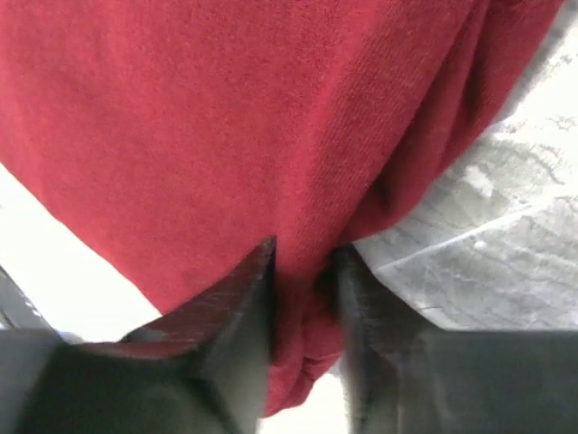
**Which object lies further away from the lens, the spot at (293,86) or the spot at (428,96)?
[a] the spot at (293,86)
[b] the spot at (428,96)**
a

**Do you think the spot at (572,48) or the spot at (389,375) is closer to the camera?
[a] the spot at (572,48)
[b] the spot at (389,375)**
b

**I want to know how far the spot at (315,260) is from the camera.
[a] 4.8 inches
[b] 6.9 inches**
a

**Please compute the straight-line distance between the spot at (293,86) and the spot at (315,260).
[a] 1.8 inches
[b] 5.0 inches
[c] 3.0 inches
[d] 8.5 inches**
a

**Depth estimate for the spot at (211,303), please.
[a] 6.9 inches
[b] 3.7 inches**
b

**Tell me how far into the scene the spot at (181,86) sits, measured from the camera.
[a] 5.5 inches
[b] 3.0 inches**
a

